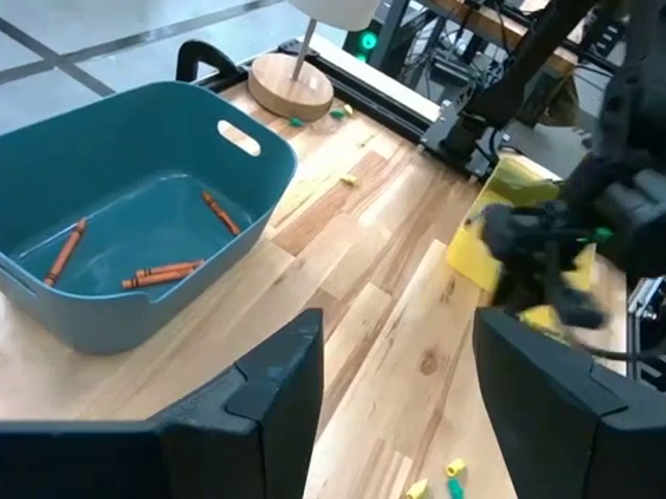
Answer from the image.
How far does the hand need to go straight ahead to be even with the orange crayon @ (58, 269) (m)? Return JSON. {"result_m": 0.294}
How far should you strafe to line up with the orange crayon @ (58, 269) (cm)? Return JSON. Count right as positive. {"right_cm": -29.9}
